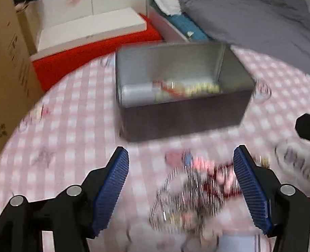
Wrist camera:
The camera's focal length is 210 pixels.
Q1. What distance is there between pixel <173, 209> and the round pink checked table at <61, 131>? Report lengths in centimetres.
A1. 15.9 cm.

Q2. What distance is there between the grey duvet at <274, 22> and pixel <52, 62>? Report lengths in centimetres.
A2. 118.8 cm.

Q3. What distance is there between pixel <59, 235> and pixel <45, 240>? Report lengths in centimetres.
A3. 15.0 cm.

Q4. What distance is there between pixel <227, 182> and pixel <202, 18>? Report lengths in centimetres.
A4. 93.6 cm.

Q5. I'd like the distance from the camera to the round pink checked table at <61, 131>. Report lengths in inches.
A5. 9.5 in.

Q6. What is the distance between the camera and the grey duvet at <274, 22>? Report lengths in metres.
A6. 0.866 m.

